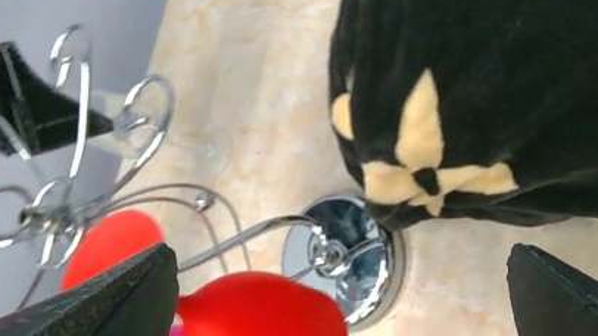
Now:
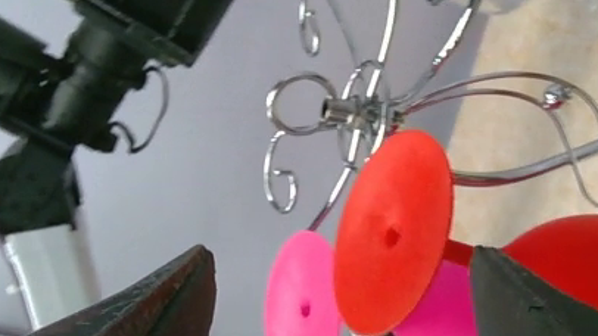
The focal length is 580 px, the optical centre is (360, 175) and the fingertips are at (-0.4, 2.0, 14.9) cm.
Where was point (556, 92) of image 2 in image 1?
[204, 198]
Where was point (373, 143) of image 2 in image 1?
[70, 243]
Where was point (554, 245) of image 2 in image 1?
[229, 295]
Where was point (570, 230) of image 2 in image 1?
[235, 279]
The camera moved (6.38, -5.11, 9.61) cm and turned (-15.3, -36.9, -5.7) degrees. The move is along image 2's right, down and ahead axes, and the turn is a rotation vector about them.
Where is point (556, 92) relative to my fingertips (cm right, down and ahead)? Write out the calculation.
In image 1: (204, 198)
Lens distortion: small
Corrected for the turn = (204, 198) rotated by (15.3, 36.9, 5.7) degrees = (602, 36)
Shift in y = 36 - 92 = -56 px
Pixels from centre = 36 - 175 = -139 px
Depth = (focal length × move down - pixels from centre × move ahead) / shift = (580 × (-5.11) - (-139) × 9.61) / (-56) = (-2963.8 - (-1335.79)) / (-56) = -1628.01 / (-56) = 29.1 cm
Right of the camera = (x - centre x) × depth / focal length = (556 - 360) × 29.1 / 580 = 9.8 cm
Down from the camera = (y - centre y) × depth / focal length = (92 - 175) × 29.1 / 580 = -4.2 cm
From the fingertips = (right, down, depth) - fingertips = (9.8, -4.2, 29.1) - (-0.4, 2.0, 14.9) = (10.2, -6.2, 14.2) cm
Would closing now pinch that exact spot? no
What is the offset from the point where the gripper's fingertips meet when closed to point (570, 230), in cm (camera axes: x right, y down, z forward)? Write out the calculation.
In image 1: (235, 279)
Lens distortion: small
Corrected for the turn = (235, 279) rotated by (15.3, 36.9, 5.7) degrees = (626, 126)
Shift in y = 126 - 230 = -104 px
Pixels from centre = 126 - 175 = -49 px
Depth = (focal length × move down - pixels from centre × move ahead) / shift = (580 × (-5.11) - (-49) × 9.61) / (-104) = (-2963.8 - (-470.89)) / (-104) = -2492.91 / (-104) = 24.0 cm
Right of the camera = (x - centre x) × depth / focal length = (570 - 360) × 24.0 / 580 = 8.7 cm
Down from the camera = (y - centre y) × depth / focal length = (230 - 175) × 24.0 / 580 = 2.3 cm
From the fingertips = (right, down, depth) - fingertips = (8.7, 2.3, 24.0) - (-0.4, 2.0, 14.9) = (9.1, 0.3, 9.1) cm
Would closing now pinch that exact spot? no
